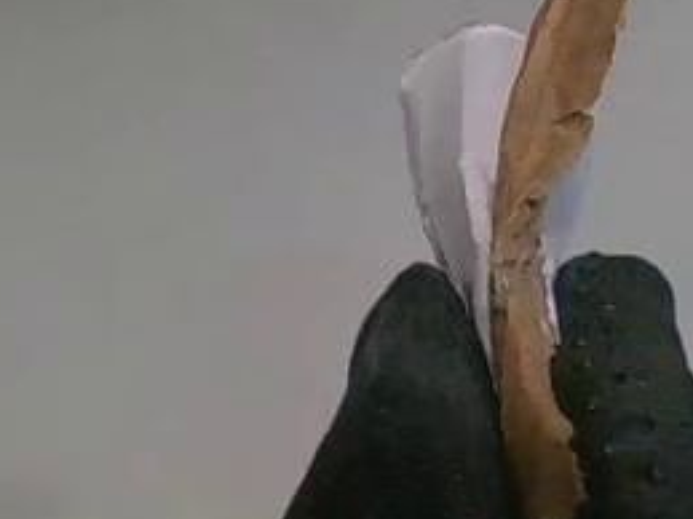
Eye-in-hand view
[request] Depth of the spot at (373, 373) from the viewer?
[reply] Its depth is about 7.6 centimetres.
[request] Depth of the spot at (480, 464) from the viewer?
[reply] Its depth is about 6.8 centimetres.
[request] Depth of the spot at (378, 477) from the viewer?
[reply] Its depth is about 6.6 centimetres.
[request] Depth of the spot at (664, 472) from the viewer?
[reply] Its depth is about 6.4 centimetres.
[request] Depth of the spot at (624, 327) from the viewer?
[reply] Its depth is about 7.5 centimetres.
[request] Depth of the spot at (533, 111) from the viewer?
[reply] Its depth is about 8.7 centimetres.
